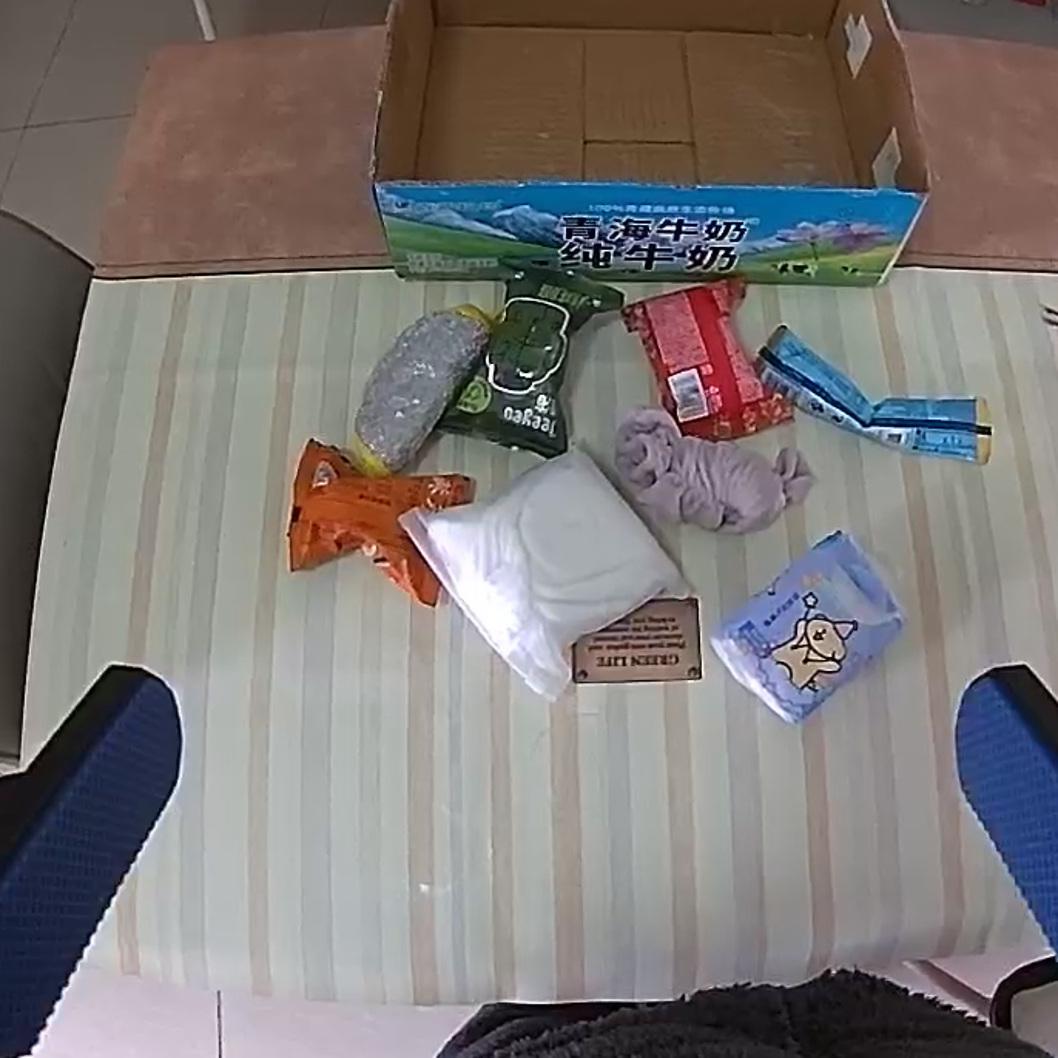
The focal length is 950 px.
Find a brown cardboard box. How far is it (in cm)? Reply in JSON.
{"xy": [631, 101], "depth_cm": 68.2}
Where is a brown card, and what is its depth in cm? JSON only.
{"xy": [656, 643], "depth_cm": 53.0}
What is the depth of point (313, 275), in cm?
62.6
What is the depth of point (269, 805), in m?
0.486
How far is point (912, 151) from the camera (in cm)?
55.4
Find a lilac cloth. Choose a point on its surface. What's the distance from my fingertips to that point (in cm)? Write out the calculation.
Where the fingertips would meet: at (563, 641), depth ≈ 13.1 cm
Lilac cloth: at (708, 485), depth ≈ 56.4 cm
Ahead = object depth - fingertip depth = 56.4 - 13.1 = 43.3 cm
Right of the fingertips ≈ 8.6 cm
Down from the fingertips ≈ 2.0 cm
Straight-line distance = √(ahead² + right² + down²) = √(43.3² + 8.6² + 2.0²) = 44.2 cm
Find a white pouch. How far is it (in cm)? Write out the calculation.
Position in the image: (554, 560)
Opposite edges: (467, 617), (618, 494)
Span in the image = √((618 - 467)² + (617 - 494)²) = 195 px
Real span ≈ 10.6 cm
Distance = focal length · real span / span in the image = 950 · 10.6 / 195 = 51.6 cm
